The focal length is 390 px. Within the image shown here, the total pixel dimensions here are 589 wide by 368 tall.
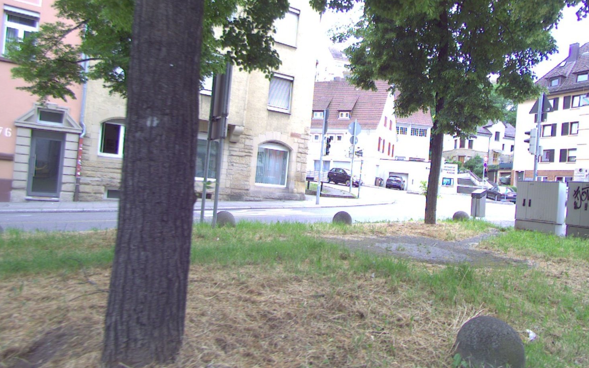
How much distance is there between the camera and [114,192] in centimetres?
247

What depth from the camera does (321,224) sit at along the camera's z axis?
847cm

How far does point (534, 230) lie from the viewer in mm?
8760

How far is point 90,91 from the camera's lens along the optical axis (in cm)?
1564

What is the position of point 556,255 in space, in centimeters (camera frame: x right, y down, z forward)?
(448, 118, 656)

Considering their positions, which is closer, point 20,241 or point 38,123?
point 20,241

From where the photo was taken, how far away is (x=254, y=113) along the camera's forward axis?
18.7 m

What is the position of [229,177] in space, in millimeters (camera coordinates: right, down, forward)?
(-2987, -290, 18342)

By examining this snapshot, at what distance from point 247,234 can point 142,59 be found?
4.72m

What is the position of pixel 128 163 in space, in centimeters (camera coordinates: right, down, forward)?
(-99, -12, 240)

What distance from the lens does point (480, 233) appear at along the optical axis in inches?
323

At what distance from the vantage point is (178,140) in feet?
8.18

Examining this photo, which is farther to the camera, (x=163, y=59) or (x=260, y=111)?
(x=260, y=111)

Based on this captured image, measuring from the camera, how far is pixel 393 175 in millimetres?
41511

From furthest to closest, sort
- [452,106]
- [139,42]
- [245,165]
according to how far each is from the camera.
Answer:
[245,165]
[452,106]
[139,42]

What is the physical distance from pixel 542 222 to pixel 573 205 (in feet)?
2.88

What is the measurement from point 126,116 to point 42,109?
50.8 feet

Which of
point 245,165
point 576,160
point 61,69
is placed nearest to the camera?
point 61,69

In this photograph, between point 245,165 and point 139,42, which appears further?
point 245,165

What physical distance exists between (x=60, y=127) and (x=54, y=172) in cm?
167

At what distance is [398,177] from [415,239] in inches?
1376

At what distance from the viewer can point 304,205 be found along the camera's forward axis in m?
16.3

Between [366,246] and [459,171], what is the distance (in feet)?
167
